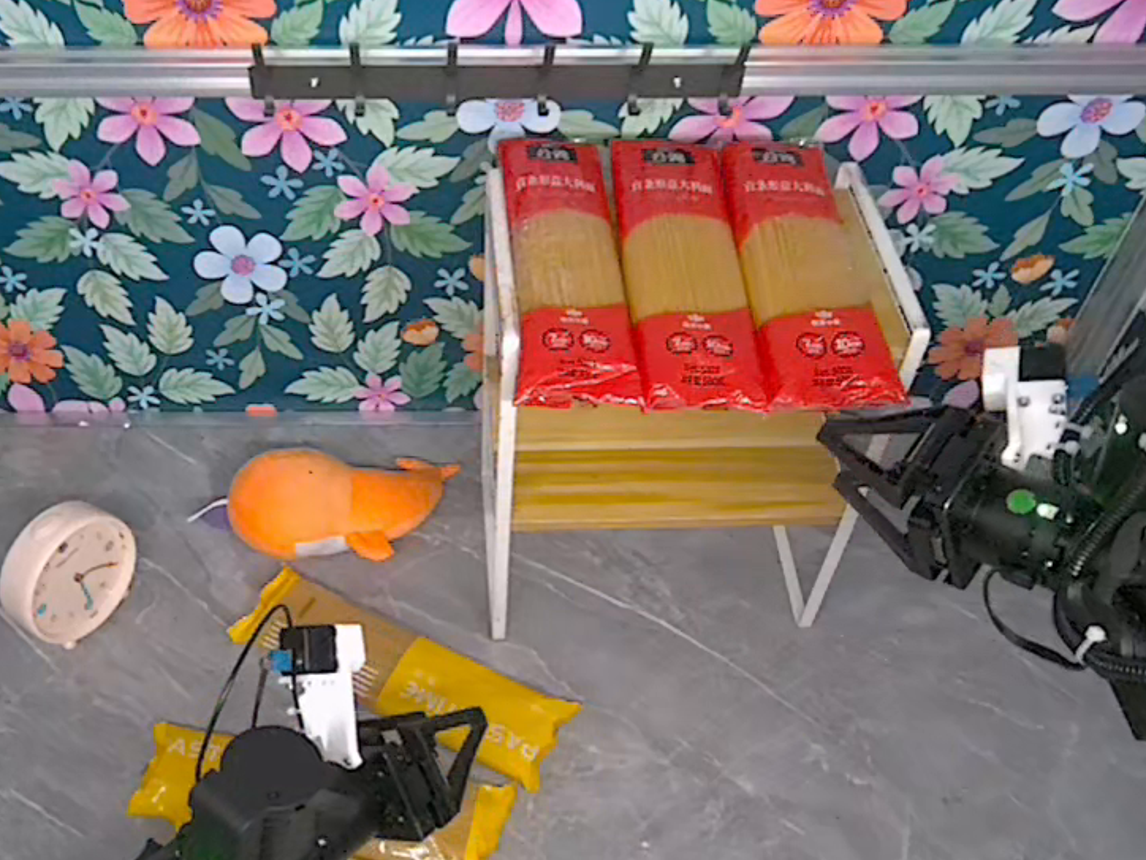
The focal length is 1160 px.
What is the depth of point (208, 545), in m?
1.123
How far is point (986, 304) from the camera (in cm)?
115.7
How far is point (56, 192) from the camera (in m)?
1.060
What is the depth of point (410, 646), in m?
1.029
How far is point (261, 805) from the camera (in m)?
0.614
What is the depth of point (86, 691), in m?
1.037
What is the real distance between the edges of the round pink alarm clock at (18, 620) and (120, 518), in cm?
12.6
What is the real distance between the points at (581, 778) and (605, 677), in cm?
10.1
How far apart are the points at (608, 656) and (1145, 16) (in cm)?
68.0
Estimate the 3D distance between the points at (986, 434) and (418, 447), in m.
0.657
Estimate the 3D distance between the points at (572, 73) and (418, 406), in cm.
41.6
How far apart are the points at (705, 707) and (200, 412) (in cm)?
61.7
